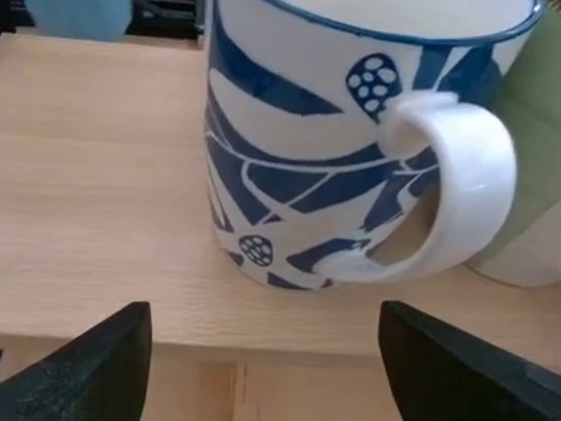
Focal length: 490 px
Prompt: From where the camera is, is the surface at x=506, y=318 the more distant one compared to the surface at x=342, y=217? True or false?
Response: true

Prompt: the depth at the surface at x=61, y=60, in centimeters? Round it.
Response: around 27 centimeters

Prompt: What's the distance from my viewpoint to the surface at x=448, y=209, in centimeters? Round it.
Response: around 10 centimeters

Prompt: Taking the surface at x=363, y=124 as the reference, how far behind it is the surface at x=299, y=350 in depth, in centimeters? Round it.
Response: around 6 centimeters

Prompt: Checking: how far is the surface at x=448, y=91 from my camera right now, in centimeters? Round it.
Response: around 12 centimeters

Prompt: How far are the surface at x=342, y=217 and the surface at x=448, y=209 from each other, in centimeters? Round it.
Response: around 4 centimeters

